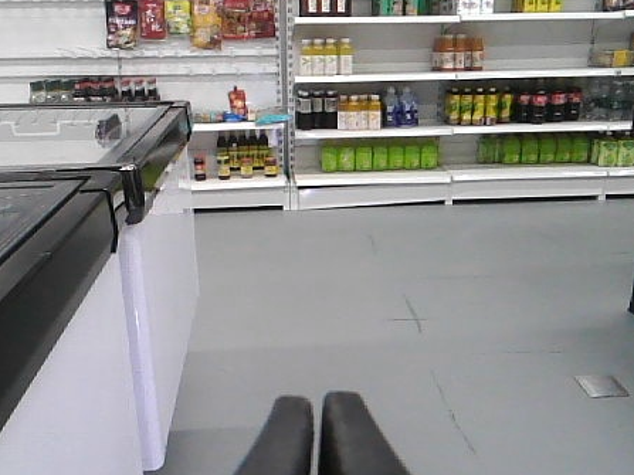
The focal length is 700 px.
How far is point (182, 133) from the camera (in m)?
1.515
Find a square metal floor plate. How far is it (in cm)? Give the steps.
Location: (603, 386)
Edge pixels: (579, 386), (623, 386)
Apparent size = 623 − 579 = 44 px
True size ≈ 12.6 cm
Distance = focal length × true size / apparent size = 700 × 12.6 / 44 = 200.5 cm
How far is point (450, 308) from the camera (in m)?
2.585
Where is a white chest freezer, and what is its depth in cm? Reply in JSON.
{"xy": [56, 426], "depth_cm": 66.3}
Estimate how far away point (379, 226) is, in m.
3.578
